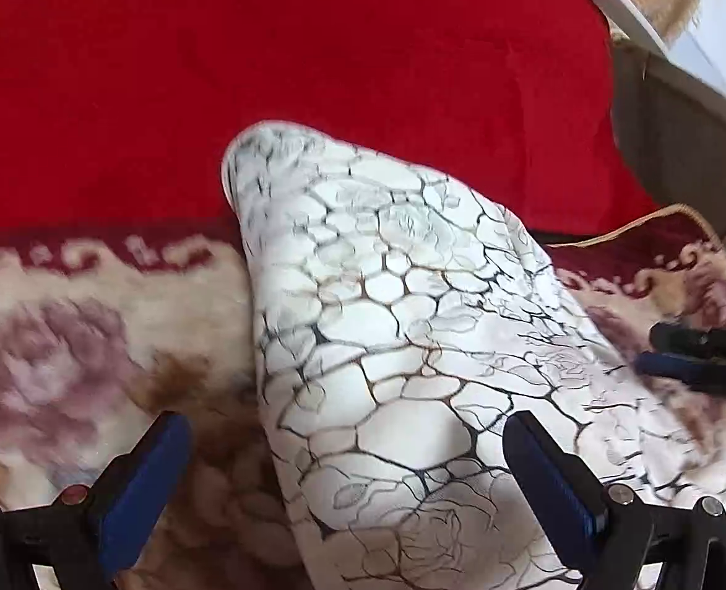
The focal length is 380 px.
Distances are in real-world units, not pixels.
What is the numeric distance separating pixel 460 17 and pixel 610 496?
0.549 meters

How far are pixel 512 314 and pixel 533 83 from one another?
43.8 centimetres

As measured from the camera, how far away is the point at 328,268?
0.633 ft

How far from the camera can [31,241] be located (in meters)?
0.264

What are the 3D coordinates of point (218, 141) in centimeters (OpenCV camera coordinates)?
(-15.1, -16.5, 36.2)

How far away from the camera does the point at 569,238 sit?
1.724ft

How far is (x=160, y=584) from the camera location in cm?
13.0

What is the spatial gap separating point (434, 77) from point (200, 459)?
0.468 metres

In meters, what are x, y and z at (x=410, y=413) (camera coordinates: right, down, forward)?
(0.019, 0.045, 0.141)

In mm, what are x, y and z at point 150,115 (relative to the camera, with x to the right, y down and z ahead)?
(-226, -197, 332)

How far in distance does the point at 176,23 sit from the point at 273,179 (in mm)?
303

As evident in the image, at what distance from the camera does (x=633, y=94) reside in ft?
2.063

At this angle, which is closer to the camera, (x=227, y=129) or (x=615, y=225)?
(x=227, y=129)

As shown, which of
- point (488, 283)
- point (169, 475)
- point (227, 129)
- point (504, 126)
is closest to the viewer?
point (169, 475)

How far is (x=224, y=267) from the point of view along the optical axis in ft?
0.977

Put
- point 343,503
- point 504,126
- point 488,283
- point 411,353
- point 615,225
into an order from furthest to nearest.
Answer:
1. point 615,225
2. point 504,126
3. point 488,283
4. point 411,353
5. point 343,503

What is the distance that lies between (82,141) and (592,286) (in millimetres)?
652

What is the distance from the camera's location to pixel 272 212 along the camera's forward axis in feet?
0.735

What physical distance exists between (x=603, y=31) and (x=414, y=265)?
0.761 metres

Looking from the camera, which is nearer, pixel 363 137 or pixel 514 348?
pixel 514 348

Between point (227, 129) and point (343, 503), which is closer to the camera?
point (343, 503)

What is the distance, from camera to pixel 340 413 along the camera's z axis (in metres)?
0.146

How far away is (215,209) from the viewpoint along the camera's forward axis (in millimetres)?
370
